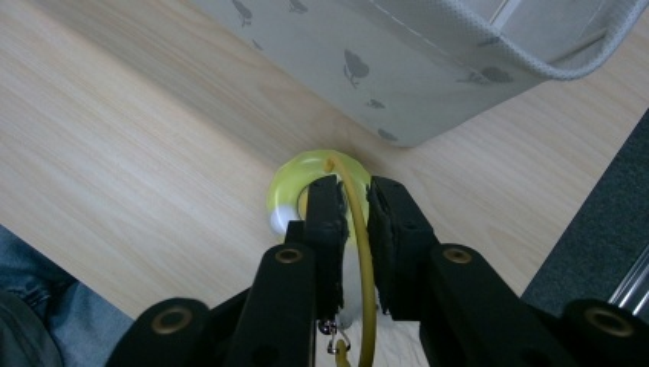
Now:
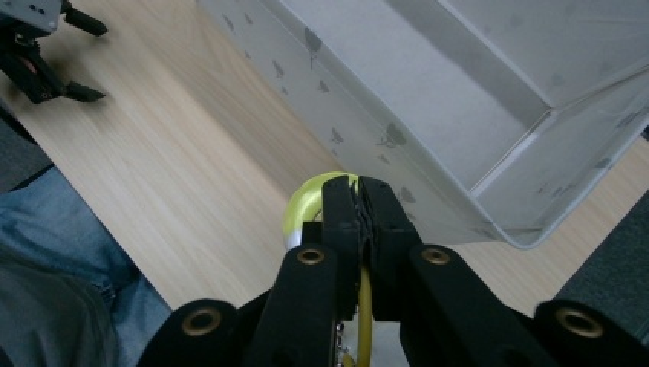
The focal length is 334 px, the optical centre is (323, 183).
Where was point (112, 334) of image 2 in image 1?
[50, 341]
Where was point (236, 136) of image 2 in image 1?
[129, 59]
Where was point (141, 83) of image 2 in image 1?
out of view
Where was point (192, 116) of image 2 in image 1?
[63, 46]
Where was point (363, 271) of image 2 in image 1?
on the gripper
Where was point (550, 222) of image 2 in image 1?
[629, 10]
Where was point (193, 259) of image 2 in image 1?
[116, 232]
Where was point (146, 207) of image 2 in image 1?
[38, 180]
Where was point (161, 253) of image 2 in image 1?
[74, 234]
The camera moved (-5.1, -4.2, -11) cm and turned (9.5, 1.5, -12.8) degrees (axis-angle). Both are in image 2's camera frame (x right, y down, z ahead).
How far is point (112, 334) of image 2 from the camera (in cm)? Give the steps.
In image 1: (50, 341)
Lens distortion: small
With the camera's turn undone = (50, 341) rotated by (-9.5, -1.5, 12.8) degrees = (-27, 344)
Disparity in x = -27 - 112 = -139 px
Pixels from centre = -27 - 323 = -350 px
Depth = (focal length * move right - pixels from centre * move ahead) / disparity = (334 * (-5.1) - (-350) * (-11)) / (-139) = (-1703.4 - 3850) / (-139) = -5553.4 / (-139) = 40.0 cm
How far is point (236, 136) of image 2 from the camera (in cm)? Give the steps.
In image 1: (129, 59)
Lens distortion: small
With the camera's turn undone = (129, 59) rotated by (-9.5, -1.5, 12.8) degrees = (154, 79)
Disparity in x = 154 - 236 = -82 px
Pixels from centre = 154 - 323 = -169 px
Depth = (focal length * move right - pixels from centre * move ahead) / disparity = (334 * (-5.1) - (-169) * (-11)) / (-82) = (-1703.4 - 1859) / (-82) = -3562.4 / (-82) = 43.4 cm
